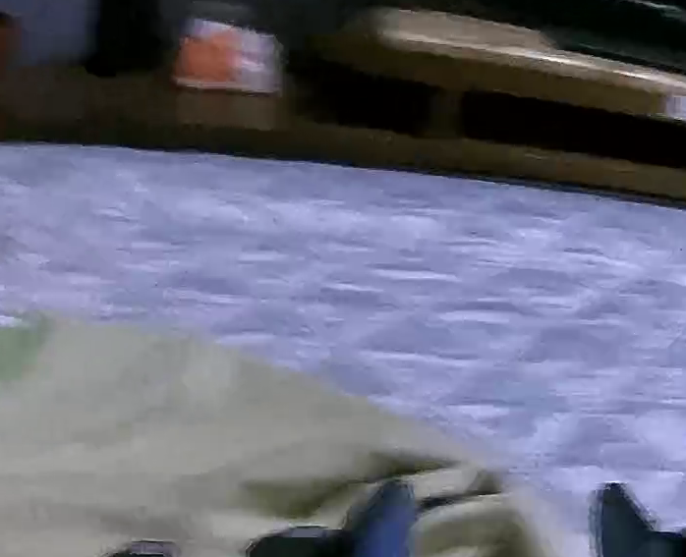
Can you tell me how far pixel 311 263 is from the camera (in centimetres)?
39.5

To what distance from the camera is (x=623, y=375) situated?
1.093 ft

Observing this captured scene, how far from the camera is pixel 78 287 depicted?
0.357 m

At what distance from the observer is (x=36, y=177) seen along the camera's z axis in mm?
456

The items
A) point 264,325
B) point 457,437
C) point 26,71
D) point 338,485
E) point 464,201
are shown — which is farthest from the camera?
point 26,71

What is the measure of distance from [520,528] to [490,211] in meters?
0.289

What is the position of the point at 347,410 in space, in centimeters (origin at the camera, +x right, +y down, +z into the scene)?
(0.1, 5.1, 28.1)

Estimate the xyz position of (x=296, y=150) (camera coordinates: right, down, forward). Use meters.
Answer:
(-0.065, -0.169, 0.968)

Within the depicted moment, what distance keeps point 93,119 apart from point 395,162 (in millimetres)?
423

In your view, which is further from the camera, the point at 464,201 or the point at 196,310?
the point at 464,201

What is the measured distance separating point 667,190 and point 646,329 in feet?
2.375

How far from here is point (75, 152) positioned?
1.612 feet

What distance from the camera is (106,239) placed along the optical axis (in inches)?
15.66

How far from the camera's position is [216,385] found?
0.291 metres

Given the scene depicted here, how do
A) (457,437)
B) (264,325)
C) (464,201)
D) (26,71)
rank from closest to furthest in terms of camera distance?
(457,437) → (264,325) → (464,201) → (26,71)

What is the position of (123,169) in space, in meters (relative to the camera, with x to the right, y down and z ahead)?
(-0.149, -0.073, 0.471)

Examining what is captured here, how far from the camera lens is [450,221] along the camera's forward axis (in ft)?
1.477

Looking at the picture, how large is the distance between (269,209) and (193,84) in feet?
2.326

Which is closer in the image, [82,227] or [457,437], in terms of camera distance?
[457,437]

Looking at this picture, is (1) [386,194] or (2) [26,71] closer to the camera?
(1) [386,194]

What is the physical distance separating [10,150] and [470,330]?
1.170 feet

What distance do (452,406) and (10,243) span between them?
0.262 meters

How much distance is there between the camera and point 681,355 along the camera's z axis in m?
0.354
